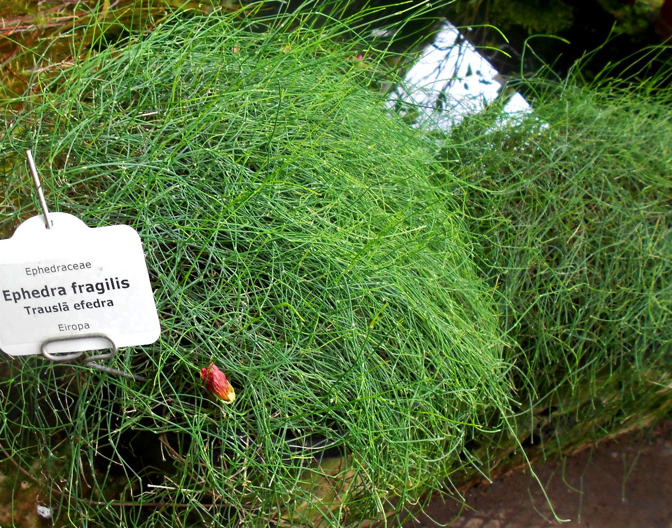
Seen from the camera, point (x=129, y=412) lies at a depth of 45.5 centimeters.
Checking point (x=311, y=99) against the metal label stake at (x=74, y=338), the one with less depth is the metal label stake at (x=74, y=338).
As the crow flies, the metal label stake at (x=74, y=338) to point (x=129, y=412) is 5.6 centimeters.
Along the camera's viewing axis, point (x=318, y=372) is 47.4 centimeters out.
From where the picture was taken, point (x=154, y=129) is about 48.8 centimeters away.
